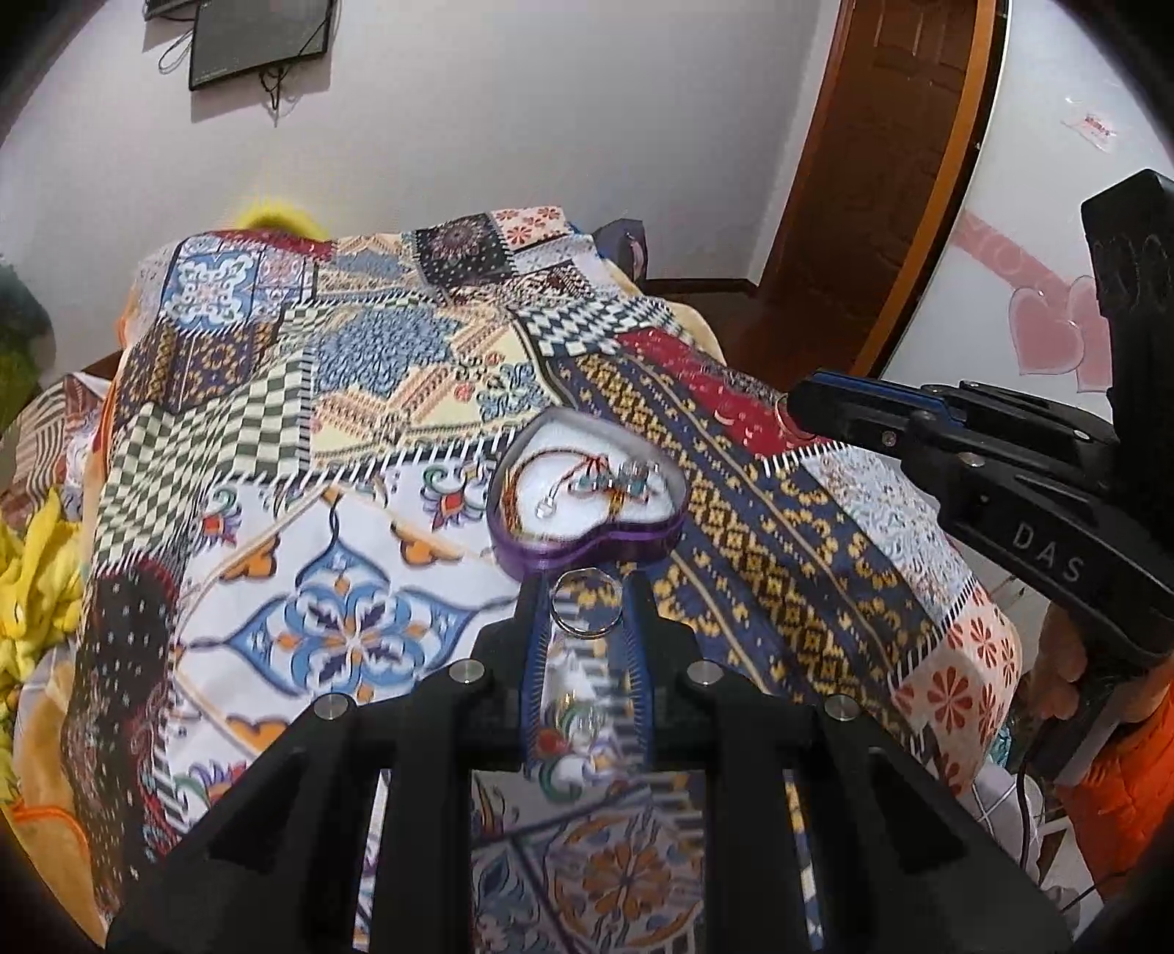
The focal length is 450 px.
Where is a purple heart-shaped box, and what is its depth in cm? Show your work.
Pixel: (629, 541)
Opposite edges: (488, 500), (681, 473)
Size in the image = √((681 - 488)² + (500 - 473)²) = 195 px
Actual size ≈ 9.9 cm
Distance = focal length · actual size / size in the image = 450 · 9.9 / 195 = 22.8 cm
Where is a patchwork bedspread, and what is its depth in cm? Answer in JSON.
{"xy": [312, 412], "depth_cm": 26.2}
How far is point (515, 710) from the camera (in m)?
0.072
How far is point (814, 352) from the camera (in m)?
1.786
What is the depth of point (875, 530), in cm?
25.3
